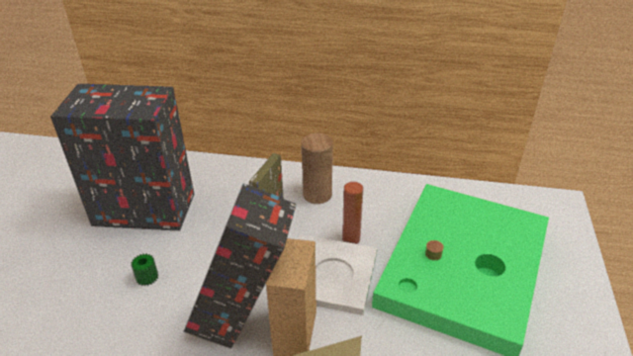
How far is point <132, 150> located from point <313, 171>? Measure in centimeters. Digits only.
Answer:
18.8
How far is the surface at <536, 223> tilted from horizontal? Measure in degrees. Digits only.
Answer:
0
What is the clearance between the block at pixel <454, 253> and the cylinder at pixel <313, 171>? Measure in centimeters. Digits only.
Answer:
9.7
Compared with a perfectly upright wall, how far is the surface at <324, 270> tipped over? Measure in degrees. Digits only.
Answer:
90
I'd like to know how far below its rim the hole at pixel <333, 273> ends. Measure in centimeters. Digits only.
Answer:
0.4
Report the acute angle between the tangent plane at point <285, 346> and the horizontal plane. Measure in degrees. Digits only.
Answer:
90
